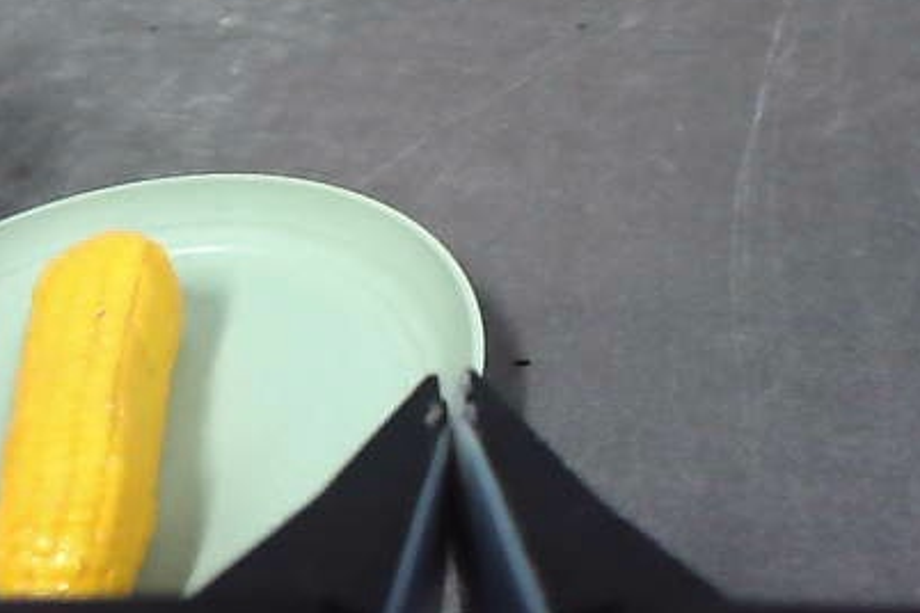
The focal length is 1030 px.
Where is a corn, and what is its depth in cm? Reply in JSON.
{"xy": [81, 454], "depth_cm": 24.4}
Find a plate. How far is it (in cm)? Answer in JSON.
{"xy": [326, 305], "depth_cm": 33.3}
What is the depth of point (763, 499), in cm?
26.4
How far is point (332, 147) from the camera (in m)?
0.430
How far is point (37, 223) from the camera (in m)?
0.355
